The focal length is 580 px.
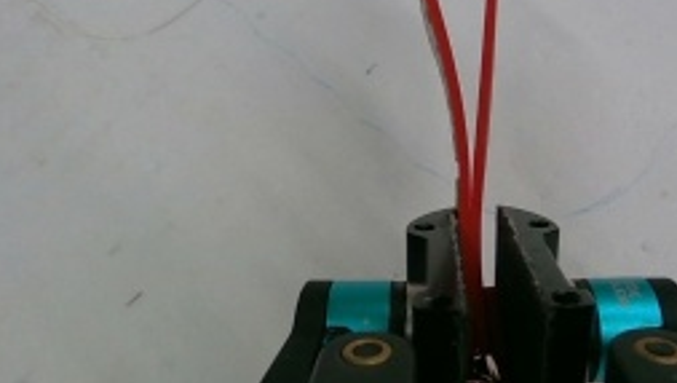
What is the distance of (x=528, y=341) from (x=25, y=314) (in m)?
0.13

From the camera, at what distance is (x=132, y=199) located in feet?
0.54

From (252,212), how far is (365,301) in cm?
7.7

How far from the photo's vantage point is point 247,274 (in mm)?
152

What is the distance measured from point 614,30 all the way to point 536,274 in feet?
0.37

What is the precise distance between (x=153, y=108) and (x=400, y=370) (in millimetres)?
130

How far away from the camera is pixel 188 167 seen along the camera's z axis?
0.17 metres

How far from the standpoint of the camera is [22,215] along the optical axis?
0.547 ft

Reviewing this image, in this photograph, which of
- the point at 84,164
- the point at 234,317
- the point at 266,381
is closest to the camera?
the point at 266,381

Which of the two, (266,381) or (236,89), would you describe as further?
(236,89)

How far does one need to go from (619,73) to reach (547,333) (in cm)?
11.0

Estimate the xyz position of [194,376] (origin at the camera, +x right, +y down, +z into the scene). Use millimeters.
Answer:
(-35, 45, 144)

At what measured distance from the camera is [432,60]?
0.17m

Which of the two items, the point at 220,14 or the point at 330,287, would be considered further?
the point at 220,14

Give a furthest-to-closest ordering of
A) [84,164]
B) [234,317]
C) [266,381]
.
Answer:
[84,164]
[234,317]
[266,381]

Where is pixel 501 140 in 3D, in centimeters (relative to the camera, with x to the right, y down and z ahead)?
(4.4, -1.4, 15.4)

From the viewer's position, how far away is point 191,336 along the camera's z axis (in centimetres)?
14.8

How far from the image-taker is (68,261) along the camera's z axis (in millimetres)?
160

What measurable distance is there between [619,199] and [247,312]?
0.10 metres

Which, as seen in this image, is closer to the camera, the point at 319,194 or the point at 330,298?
the point at 330,298

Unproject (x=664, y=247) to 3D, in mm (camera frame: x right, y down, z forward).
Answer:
(83, 14, 138)

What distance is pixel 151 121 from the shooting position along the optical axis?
17.2 centimetres

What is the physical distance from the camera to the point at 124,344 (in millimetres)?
150
